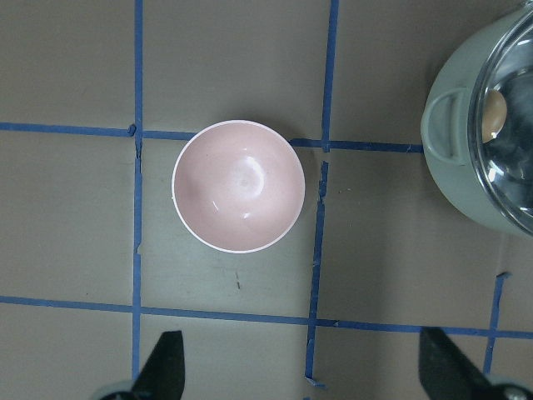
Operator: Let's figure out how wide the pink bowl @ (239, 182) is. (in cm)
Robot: 14.6
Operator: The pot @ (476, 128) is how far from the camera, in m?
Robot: 0.350
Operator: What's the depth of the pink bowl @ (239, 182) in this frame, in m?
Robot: 0.486
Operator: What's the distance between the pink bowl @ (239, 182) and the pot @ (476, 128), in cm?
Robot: 26.7
